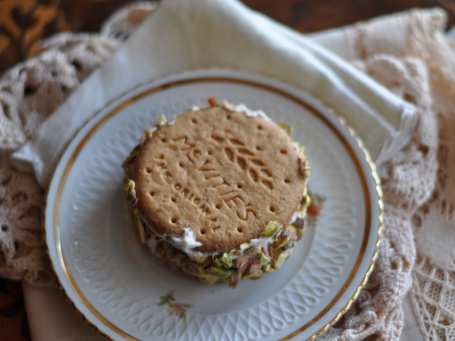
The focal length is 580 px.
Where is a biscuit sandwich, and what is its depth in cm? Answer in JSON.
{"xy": [218, 192], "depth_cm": 23.5}
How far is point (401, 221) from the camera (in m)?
0.260
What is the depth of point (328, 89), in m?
0.279
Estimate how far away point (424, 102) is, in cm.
28.3
